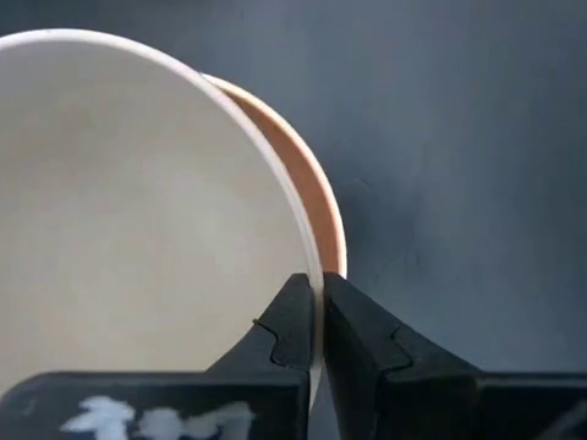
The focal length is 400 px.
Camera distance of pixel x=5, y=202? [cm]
roughly 14.2 cm
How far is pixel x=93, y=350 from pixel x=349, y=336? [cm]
roughly 12.4 cm
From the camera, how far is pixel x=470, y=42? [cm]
roughly 20.6 cm
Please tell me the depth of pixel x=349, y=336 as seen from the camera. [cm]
roughly 7.5 cm
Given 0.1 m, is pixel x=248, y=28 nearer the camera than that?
no
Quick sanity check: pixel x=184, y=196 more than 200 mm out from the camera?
no
